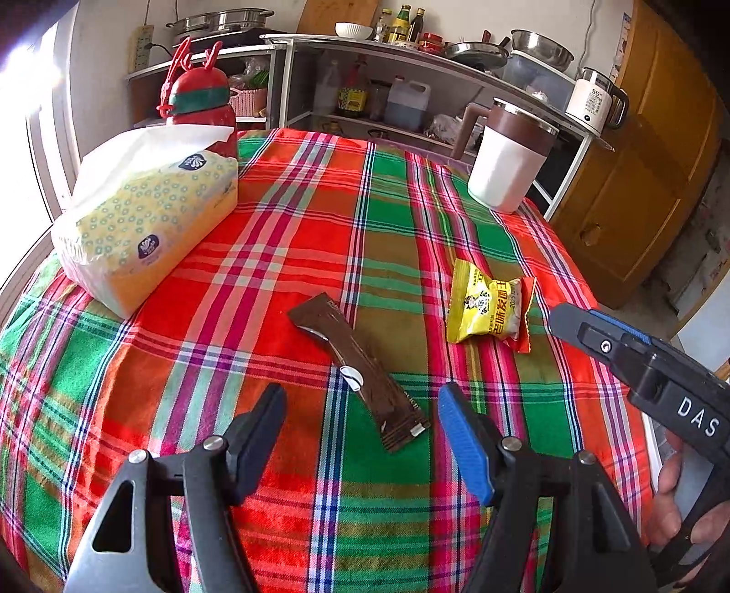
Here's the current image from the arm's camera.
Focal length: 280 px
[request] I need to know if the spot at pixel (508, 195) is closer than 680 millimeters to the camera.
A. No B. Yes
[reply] B
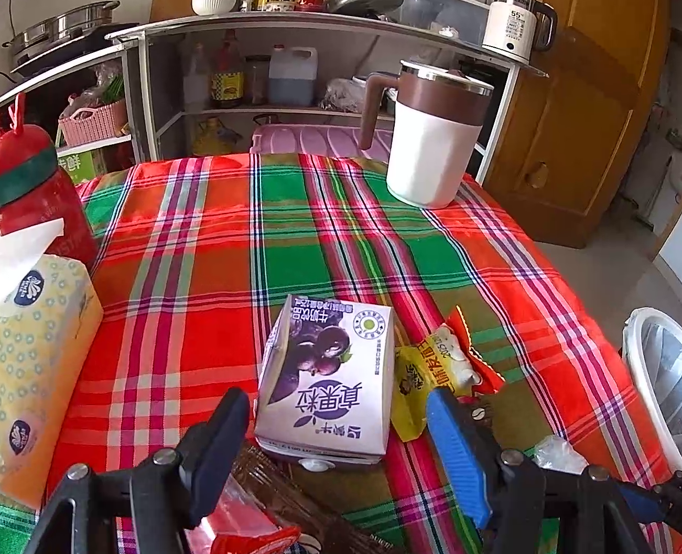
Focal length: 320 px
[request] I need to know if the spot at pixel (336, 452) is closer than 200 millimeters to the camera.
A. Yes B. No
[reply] A
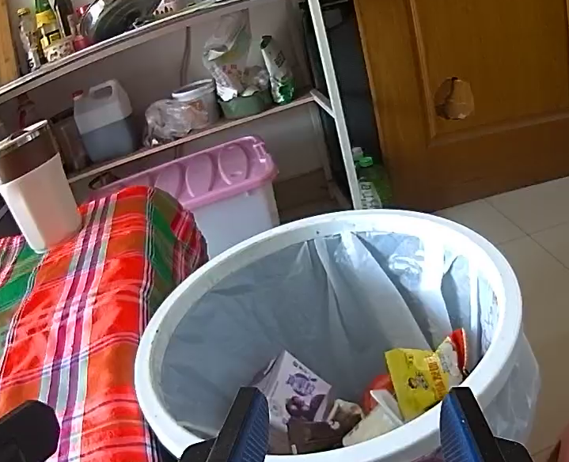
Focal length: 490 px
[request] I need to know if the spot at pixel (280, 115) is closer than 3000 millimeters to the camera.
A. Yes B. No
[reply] A
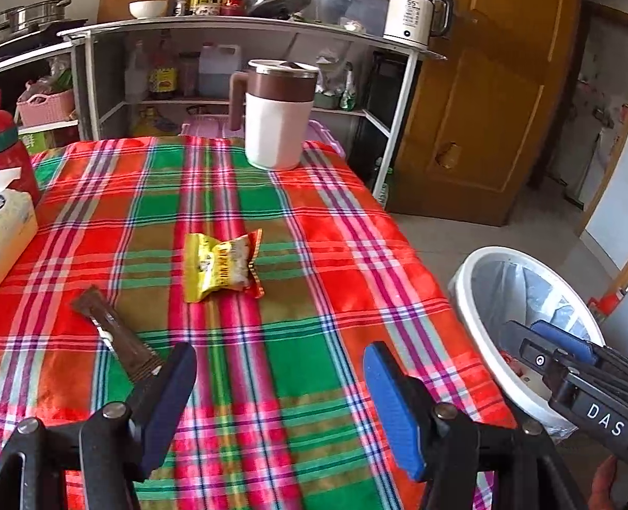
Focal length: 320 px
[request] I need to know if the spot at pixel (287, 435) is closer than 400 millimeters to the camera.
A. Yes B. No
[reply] A
